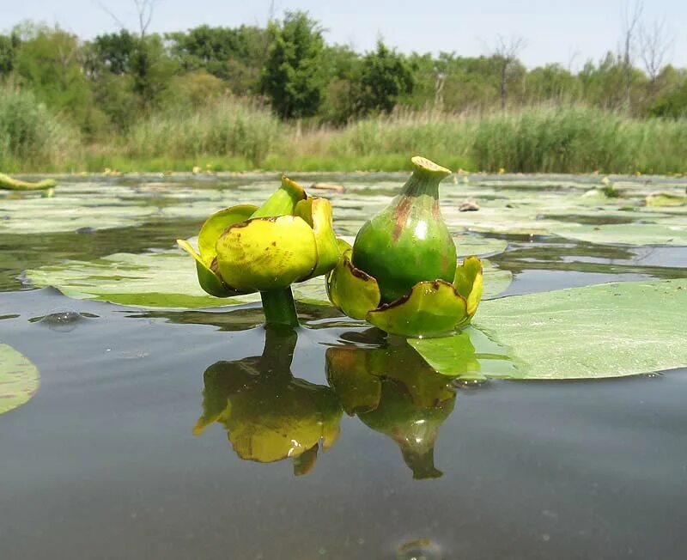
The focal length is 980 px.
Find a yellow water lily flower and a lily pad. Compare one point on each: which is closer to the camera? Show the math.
Yellow water lily flower: pixel (266, 247), depth ≈ 23.8 cm
Lily pad: pixel (175, 283), depth ≈ 33.8 cm
Depths: 23.8 < 33.8
Closer: yellow water lily flower
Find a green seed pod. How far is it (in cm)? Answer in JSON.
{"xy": [408, 237], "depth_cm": 25.4}
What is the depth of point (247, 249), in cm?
23.9
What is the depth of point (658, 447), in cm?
19.6
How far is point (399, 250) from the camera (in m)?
0.254
